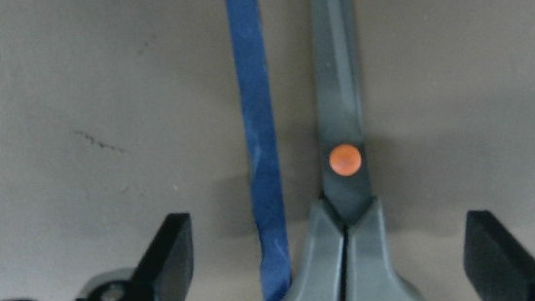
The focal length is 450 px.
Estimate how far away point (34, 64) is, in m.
0.142
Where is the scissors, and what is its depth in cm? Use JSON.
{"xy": [347, 286], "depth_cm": 15.3}
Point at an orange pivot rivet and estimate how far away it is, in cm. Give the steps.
Pixel: (344, 158)
Edge pixels: (329, 160), (361, 160)
Apparent span = 361 - 329 = 32 px
Physical span ~ 1.0 cm
Depth = focal length * physical span / apparent span = 450 * 1.0 / 32 = 14.1 cm
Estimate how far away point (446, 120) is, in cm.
14.8
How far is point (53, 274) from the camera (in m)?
0.157
